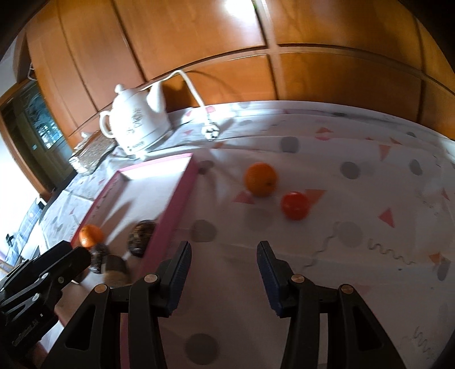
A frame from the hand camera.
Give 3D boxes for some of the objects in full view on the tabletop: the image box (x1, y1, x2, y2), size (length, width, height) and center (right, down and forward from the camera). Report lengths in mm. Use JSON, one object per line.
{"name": "red tomato", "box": [281, 192, 311, 220], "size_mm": [31, 24, 19], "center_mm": [71, 23, 171]}

